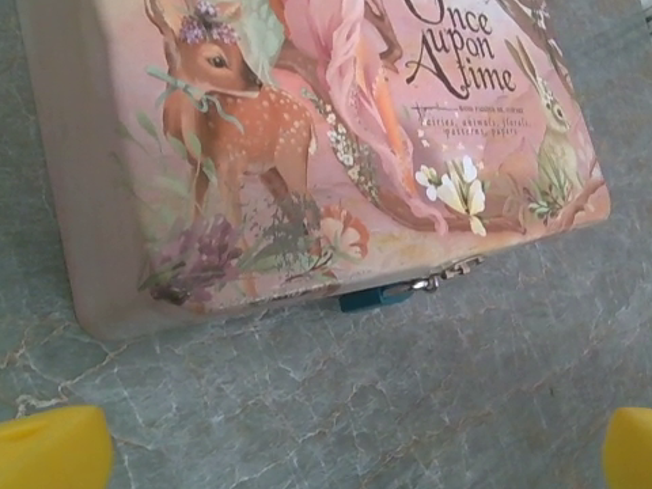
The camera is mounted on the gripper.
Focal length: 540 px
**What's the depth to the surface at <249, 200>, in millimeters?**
142 mm

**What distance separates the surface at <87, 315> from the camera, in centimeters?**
18.3 cm

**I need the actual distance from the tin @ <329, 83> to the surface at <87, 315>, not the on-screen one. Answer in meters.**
0.112 m

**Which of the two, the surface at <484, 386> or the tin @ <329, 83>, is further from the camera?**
the surface at <484, 386>

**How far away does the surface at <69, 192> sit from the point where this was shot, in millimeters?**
177 mm

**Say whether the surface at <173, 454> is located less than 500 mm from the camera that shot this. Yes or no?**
yes

